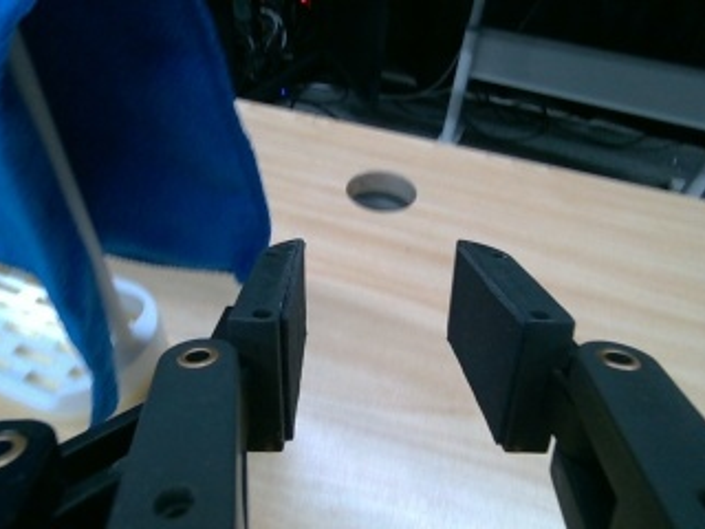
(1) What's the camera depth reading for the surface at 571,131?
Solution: around 178.4 cm
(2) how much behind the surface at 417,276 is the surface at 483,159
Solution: around 9.9 cm
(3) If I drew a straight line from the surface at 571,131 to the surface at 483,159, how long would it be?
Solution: around 162.4 cm
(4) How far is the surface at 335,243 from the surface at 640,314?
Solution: around 17.9 cm
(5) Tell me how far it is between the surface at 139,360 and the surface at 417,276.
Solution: around 15.6 cm
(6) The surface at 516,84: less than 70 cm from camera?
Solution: no
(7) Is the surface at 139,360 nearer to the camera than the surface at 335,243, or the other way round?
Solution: the surface at 139,360
